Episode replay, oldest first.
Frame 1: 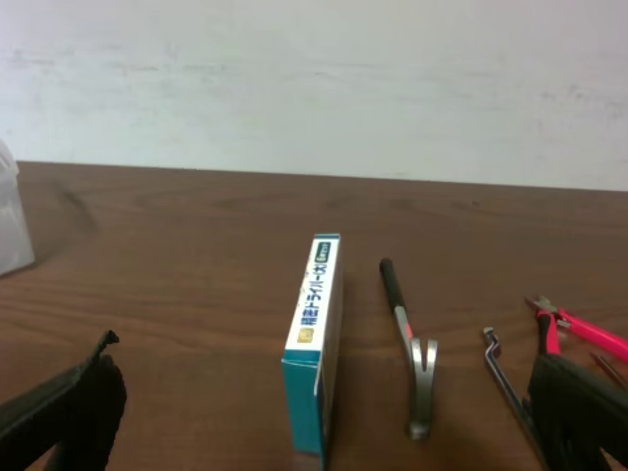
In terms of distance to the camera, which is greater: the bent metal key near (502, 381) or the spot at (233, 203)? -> the spot at (233, 203)
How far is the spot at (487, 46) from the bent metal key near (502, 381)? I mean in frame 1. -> 40.6 cm
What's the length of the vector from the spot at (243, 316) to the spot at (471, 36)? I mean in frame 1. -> 42.7 cm
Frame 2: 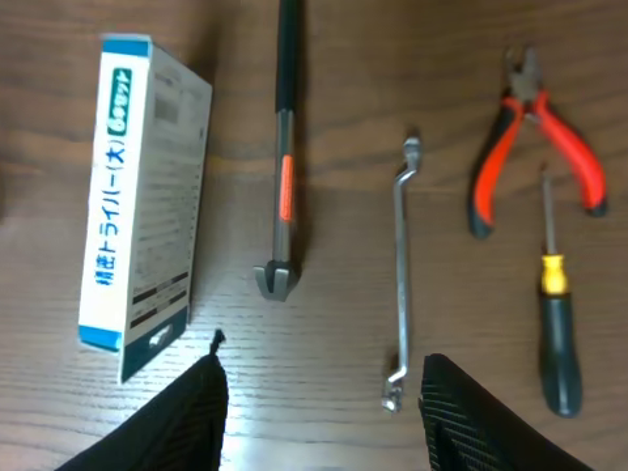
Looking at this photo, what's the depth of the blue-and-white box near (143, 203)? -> 18.6 cm
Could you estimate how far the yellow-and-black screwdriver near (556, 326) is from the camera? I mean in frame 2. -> 24.7 cm
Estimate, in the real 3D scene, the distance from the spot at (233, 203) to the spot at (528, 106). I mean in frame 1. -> 40.5 cm
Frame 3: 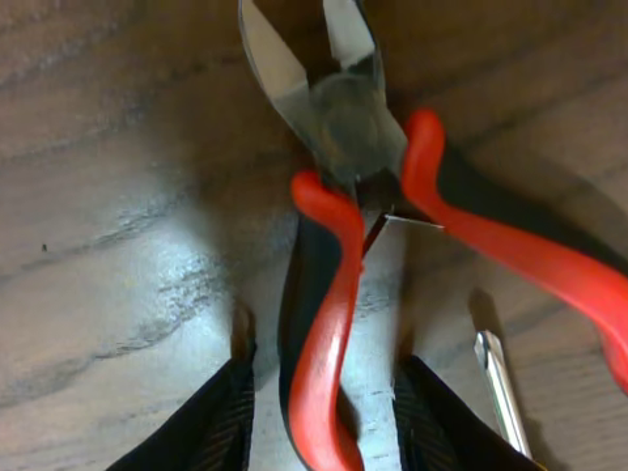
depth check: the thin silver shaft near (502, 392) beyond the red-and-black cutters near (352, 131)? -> yes
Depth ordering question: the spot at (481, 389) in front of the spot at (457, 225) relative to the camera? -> no
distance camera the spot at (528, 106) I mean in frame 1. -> 55.1 cm
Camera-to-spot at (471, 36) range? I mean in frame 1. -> 51.1 cm
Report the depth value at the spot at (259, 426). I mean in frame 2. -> 27.2 cm
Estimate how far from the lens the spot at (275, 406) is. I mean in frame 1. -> 28.7 cm
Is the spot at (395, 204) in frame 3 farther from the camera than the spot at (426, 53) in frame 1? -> no
